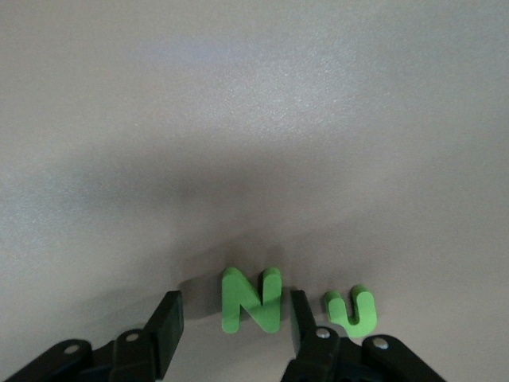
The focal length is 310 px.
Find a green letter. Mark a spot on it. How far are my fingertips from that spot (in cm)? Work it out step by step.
Where the fingertips would meet: at (235, 304), depth ≈ 16.4 cm
Green letter: at (239, 294), depth ≈ 15.0 cm
Forward = object depth − fingertip depth = 15.0 − 16.4 = -1.4 cm
Right of the fingertips ≈ 0.3 cm
Down from the fingertips ≈ -1.0 cm
Total distance = √(forward² + right² + down²) = √((-1.4)² + 0.3² + (-1.0)²) = 1.7 cm
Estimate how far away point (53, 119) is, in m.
0.140
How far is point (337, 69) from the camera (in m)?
0.140
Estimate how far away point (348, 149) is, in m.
0.146
